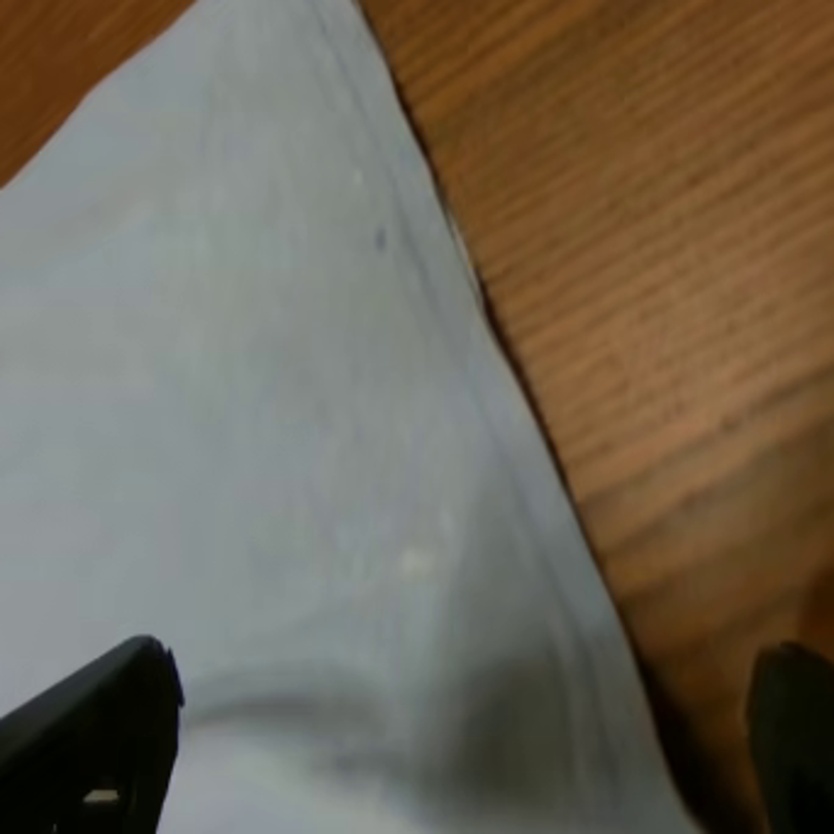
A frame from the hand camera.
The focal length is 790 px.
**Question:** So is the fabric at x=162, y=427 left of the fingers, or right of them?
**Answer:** left

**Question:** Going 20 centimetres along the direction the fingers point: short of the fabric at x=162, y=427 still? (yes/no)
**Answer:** No

